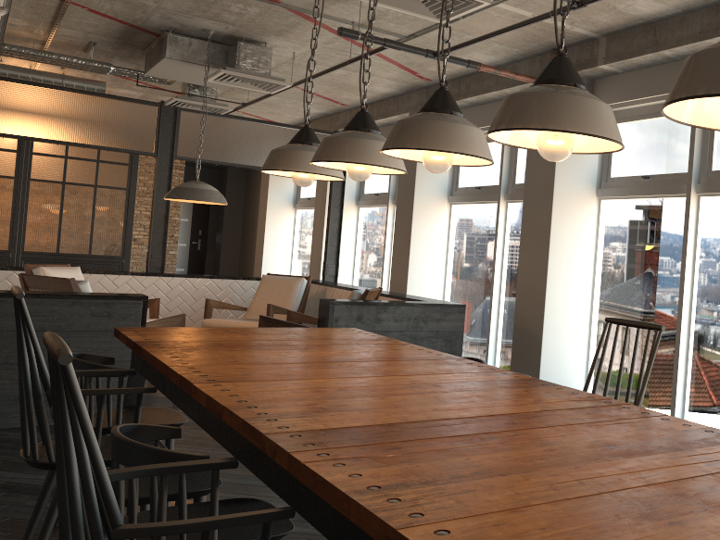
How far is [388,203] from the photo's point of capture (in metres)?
10.6

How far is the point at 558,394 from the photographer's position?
2610 millimetres

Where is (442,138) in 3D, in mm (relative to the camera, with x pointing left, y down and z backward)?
(-240, -403, -2420)

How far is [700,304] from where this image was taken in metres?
5.38

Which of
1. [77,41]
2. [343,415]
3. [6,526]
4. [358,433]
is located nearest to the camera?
[358,433]

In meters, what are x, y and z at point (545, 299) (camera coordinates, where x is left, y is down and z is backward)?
(-1.48, 0.25, -6.37)

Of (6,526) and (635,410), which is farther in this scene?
(6,526)

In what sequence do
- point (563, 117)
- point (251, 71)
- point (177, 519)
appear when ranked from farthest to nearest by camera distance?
1. point (251, 71)
2. point (177, 519)
3. point (563, 117)

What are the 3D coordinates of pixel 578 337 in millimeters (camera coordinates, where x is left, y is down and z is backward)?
(-1817, 597, -6518)

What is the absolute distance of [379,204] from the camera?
1102 centimetres

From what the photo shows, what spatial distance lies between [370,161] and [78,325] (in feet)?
10.9

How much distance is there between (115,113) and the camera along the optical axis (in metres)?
9.86

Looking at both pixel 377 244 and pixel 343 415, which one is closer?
pixel 343 415

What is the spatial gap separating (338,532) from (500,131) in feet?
3.16

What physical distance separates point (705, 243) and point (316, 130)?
6265 millimetres

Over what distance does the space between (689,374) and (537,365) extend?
4.51ft

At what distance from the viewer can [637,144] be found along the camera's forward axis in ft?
20.3

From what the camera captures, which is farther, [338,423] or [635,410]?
[635,410]

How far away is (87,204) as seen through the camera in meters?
10.8

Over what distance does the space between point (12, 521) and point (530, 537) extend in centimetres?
319

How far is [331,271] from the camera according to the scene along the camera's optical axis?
10.8m

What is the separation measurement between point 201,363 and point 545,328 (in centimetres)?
383

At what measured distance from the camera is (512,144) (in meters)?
2.12
